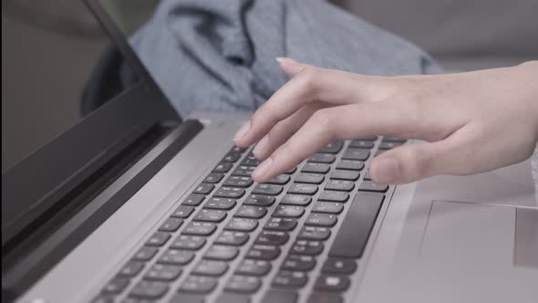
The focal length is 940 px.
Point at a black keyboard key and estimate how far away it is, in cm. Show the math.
Pixel: (356, 225)
Endpoints: (341, 256), (374, 193)
Size in the image = sqrt((374 - 341)^2 + (256 - 193)^2) = 71 px
Physical size: about 3.7 cm
Distance from the camera = focal length * physical size / size in the image = 940 * 3.7 / 71 = 49.0 cm
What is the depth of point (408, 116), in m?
0.507
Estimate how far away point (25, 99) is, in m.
0.546
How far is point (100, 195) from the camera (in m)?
0.538
